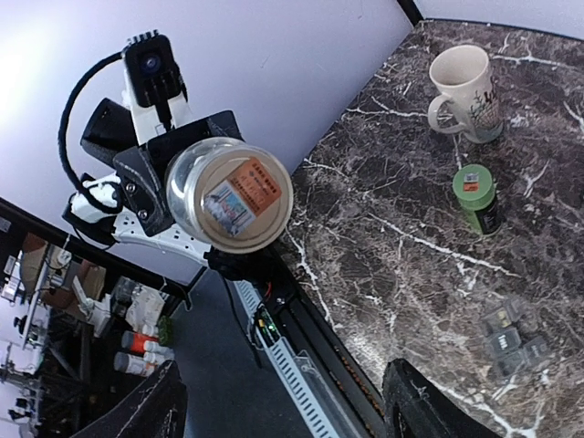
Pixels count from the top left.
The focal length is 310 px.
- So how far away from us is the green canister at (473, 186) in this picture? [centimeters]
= 30.9
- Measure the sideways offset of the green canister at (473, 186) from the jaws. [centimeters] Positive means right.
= 21.4
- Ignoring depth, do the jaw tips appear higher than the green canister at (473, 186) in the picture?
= no
